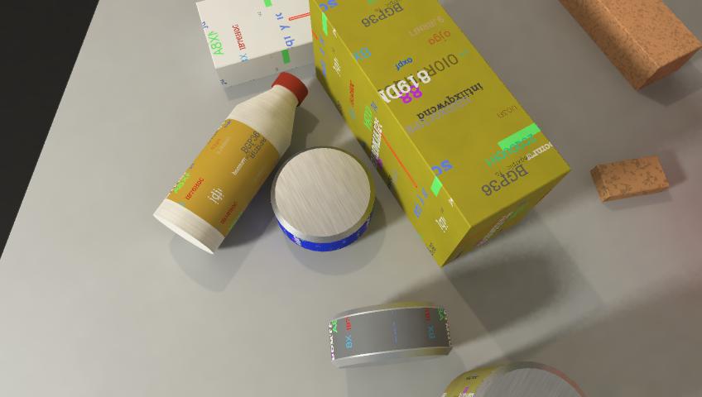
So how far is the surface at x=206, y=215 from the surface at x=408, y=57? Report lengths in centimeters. around 19.0 cm
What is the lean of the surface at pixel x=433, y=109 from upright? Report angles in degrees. around 90°
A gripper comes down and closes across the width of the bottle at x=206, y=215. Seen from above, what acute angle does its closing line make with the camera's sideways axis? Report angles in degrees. around 29°
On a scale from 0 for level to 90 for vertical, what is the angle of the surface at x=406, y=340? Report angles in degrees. around 9°
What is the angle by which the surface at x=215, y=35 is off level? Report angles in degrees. around 0°
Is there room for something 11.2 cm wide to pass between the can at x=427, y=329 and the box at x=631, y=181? yes
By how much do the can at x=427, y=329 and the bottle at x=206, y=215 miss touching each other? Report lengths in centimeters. around 10.9 cm
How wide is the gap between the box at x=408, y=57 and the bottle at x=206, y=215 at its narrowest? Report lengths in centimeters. around 2.1 cm
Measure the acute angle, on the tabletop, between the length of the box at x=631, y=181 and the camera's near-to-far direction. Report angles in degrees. around 79°
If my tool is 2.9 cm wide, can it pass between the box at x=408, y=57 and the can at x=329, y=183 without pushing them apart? no
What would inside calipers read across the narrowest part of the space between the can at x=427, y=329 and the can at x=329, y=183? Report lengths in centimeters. around 5.9 cm
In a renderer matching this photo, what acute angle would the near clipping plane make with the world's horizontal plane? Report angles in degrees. around 21°
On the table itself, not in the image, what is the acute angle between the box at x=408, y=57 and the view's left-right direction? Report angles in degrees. around 60°
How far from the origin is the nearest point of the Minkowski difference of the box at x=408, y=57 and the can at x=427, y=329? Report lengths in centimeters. around 4.0 cm
